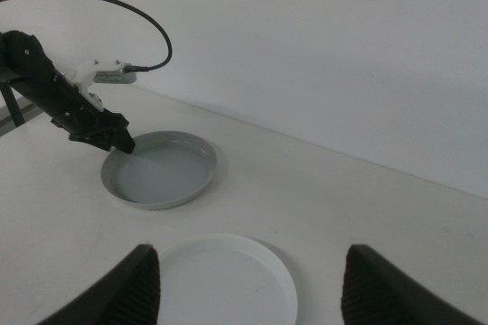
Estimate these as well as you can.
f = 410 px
Operator: Horizontal alignment with the white bowl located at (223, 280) requires moving which way, left or right?
Robot: left
Operator: how much further does the gripper need to advance to be level with the white bowl
Measure in centimetres. Leave out the unit.
Robot: 32.9
Operator: Estimate the vertical offset, in the end effector's frame, from the end-effector axis to the white bowl. Measure in centimetres. Leave out the unit. Count down as positive.
Robot: 24.6
